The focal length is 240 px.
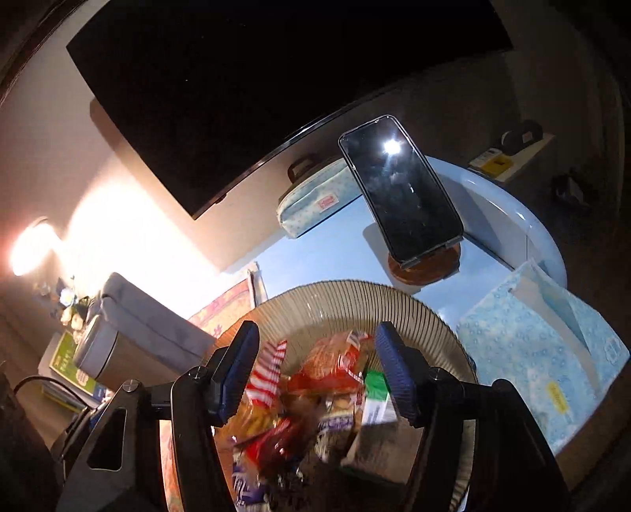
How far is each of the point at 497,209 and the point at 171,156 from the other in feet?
1.459

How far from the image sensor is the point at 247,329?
3.87 inches

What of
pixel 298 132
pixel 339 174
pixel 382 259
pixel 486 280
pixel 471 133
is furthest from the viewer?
pixel 471 133

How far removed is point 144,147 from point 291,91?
259 millimetres

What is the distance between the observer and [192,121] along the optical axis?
0.302 m

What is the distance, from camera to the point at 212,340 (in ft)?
1.035

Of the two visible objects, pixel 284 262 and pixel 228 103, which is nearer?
pixel 228 103

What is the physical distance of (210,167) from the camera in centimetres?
35.0

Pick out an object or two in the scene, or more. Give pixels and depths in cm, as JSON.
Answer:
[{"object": "phone", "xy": [398, 189], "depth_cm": 21.6}]

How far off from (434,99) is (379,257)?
1.517 feet

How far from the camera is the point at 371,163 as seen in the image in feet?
0.747

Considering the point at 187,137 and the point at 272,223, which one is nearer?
the point at 187,137

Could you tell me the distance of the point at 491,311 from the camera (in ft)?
0.416

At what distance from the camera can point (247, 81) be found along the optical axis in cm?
28.9

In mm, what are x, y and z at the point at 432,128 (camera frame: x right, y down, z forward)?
(293, -331, 482)

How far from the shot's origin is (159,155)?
1.031ft

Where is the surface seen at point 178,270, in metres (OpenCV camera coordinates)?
(-0.346, 0.020, 0.549)

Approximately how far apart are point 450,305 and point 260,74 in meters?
0.407
